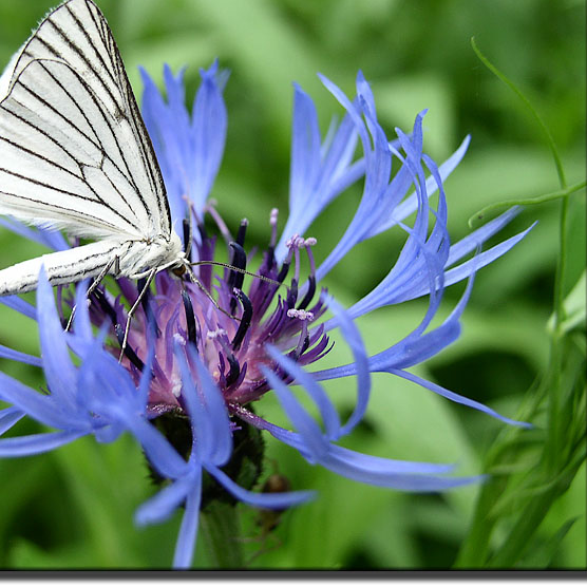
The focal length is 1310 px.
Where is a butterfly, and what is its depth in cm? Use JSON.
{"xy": [73, 157], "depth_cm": 12.1}
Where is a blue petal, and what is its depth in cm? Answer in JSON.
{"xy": [54, 345], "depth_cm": 9.7}
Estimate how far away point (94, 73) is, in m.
0.118
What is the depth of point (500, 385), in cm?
17.1
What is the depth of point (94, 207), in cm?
12.2
